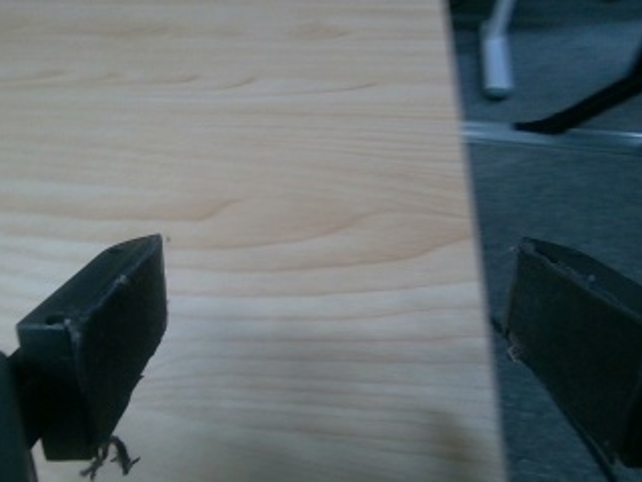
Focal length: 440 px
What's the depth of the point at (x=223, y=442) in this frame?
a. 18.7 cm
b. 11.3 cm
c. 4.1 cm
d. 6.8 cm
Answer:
b
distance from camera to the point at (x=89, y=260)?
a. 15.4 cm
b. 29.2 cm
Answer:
a
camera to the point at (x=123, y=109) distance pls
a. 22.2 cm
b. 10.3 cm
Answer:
a
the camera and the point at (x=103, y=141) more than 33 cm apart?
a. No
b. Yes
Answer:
a
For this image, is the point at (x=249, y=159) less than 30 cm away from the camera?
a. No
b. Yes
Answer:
b
